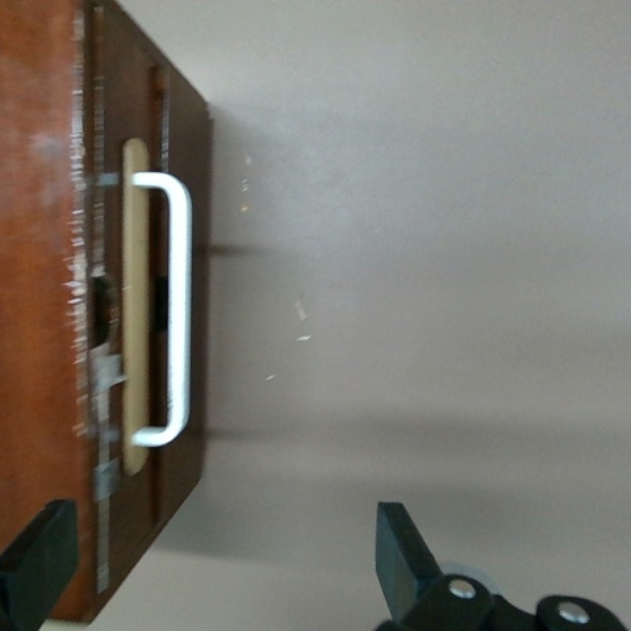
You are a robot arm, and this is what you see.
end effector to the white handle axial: 14.6 cm
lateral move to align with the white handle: 5.8 cm to the left
